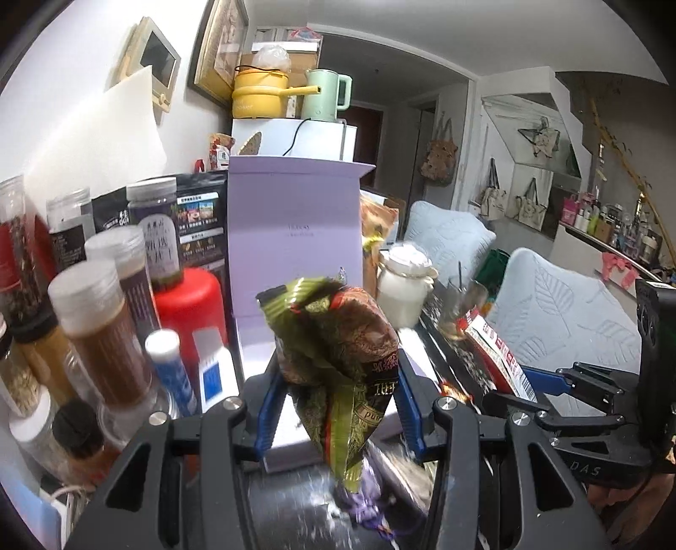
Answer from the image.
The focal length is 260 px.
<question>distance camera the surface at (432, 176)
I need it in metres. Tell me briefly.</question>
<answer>Close to 2.12 meters.</answer>
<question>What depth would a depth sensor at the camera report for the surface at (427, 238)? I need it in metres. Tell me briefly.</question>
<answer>0.89 meters or so.</answer>
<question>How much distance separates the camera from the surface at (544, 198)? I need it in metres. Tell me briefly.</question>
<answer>I'd estimate 1.91 meters.</answer>
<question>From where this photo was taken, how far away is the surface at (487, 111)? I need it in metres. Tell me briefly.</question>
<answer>Around 1.51 meters.</answer>
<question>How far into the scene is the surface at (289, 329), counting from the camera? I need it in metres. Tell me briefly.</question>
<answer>That's 0.08 meters.</answer>
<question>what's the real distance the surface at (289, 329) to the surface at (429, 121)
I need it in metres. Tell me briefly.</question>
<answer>I'd say 3.36 meters.</answer>
